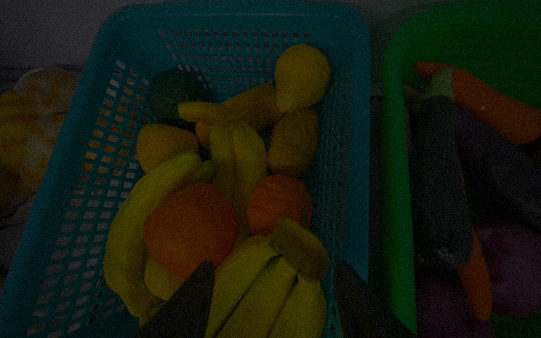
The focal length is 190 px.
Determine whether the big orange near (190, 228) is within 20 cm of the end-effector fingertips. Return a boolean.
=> true
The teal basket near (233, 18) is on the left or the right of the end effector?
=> left
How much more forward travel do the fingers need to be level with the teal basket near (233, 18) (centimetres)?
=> 16.1 cm
